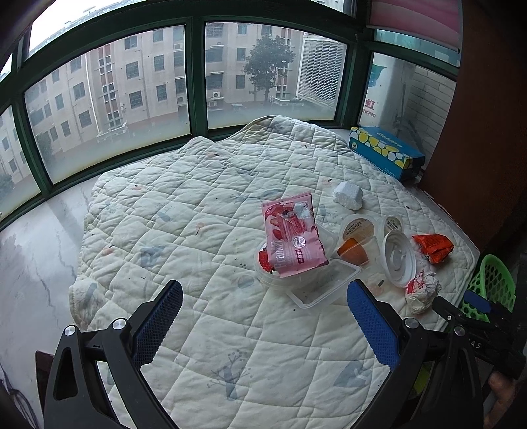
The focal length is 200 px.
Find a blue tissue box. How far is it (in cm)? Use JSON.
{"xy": [379, 146], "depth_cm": 48.7}
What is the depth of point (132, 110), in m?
0.445
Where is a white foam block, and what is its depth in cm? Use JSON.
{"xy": [346, 194], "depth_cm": 37.0}
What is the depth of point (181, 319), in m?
0.223
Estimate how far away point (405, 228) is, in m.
0.352
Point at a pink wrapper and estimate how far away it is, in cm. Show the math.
Location: (295, 249)
Opposite edges: (267, 241), (316, 228)
Size in the image = sqrt((316 - 267)^2 + (241 - 228)^2) = 51 px
True size: about 6.8 cm
Distance from the camera = focal length * true size / size in the image = 200 * 6.8 / 51 = 26.7 cm
